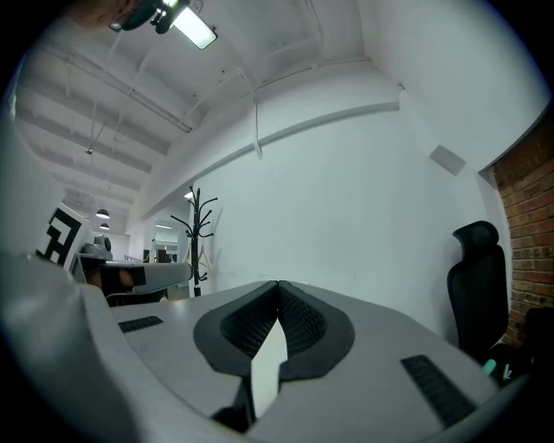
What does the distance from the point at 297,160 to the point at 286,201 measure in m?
0.322

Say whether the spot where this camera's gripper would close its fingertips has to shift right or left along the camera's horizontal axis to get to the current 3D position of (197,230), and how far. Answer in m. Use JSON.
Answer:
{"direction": "left", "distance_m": 0.602}

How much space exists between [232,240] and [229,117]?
63.26 inches

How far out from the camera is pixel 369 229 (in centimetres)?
63.0

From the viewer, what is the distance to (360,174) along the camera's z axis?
70.1cm

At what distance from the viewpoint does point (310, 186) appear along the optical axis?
0.832m

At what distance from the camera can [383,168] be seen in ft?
2.110

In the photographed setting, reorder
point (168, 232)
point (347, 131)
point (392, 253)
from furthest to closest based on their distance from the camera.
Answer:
point (168, 232), point (347, 131), point (392, 253)

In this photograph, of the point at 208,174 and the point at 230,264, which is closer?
the point at 230,264

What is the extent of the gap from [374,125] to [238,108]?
1.607m

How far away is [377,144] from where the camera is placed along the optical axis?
0.673m

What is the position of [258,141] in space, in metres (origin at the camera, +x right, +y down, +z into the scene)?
(-0.163, -0.694, 1.074)

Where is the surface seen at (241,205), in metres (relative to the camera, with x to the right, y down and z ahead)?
(-0.296, -0.109, 1.069)

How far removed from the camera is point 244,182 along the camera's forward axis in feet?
3.627

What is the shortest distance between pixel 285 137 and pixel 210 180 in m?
0.928

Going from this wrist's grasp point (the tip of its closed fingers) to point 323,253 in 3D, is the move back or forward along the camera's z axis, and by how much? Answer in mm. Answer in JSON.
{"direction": "forward", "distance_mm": 610}

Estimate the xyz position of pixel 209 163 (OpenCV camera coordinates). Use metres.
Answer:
(-0.768, -0.641, 1.353)

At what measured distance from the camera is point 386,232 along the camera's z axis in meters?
0.584

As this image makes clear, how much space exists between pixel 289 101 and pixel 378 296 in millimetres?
1669

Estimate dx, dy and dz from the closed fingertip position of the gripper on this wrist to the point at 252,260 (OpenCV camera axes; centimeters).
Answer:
(-16.8, 24.6, 80.8)

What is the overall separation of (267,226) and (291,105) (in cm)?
111.8

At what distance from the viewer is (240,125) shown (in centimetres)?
127.0

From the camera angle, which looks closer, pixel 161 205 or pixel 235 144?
pixel 235 144

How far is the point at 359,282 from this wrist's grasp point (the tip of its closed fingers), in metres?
0.727

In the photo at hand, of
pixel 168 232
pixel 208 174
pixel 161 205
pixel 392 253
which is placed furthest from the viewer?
pixel 168 232

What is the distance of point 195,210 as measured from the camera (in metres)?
0.949

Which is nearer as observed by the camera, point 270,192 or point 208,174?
point 270,192
